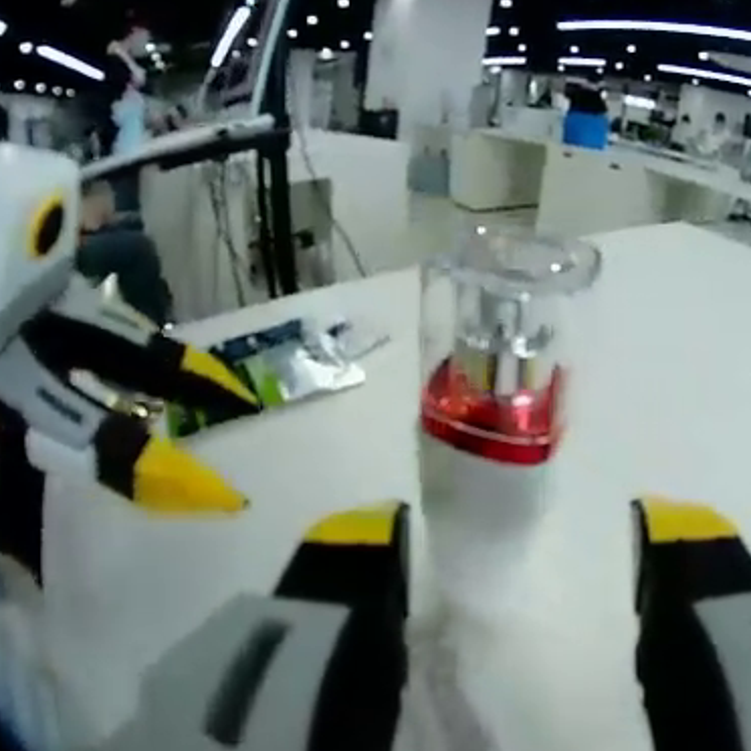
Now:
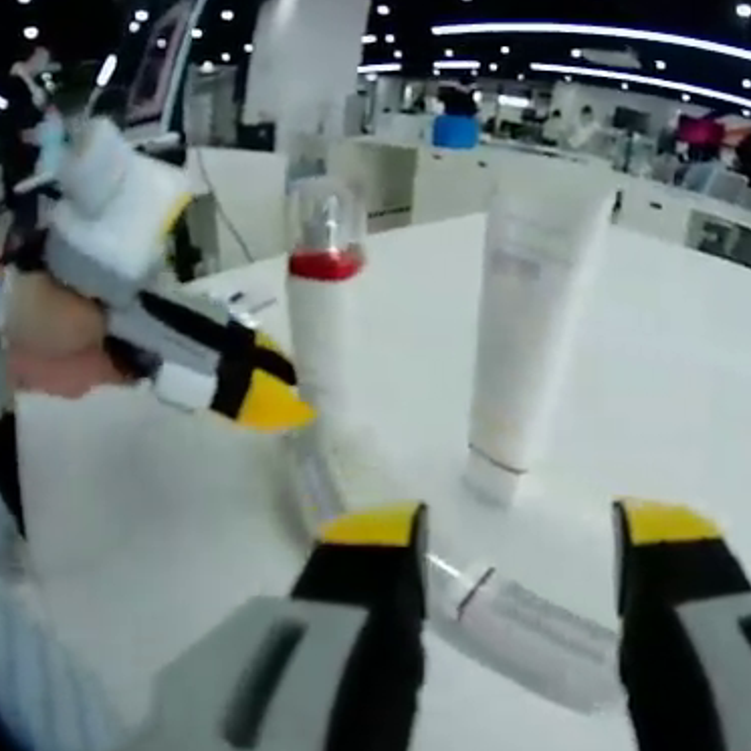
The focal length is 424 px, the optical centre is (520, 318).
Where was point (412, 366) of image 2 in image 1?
[580, 463]
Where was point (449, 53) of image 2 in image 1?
[574, 49]
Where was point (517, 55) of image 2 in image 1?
[644, 55]
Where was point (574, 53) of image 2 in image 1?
[701, 56]
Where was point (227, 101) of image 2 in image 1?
[347, 87]
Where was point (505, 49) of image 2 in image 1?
[631, 48]
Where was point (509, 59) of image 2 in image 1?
[636, 59]
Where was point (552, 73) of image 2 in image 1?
[679, 75]
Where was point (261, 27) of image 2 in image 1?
[380, 15]
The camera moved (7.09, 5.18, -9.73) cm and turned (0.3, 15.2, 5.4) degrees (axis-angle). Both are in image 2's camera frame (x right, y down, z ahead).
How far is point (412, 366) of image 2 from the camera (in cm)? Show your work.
Same point in image 1: (580, 463)
Lens distortion: too large to triangulate
Estimated depth ≈ 35.6 cm
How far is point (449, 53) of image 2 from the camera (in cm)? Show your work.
Same point in image 1: (574, 49)
Lens distortion: too large to triangulate
Estimated depth ≈ 485.4 cm
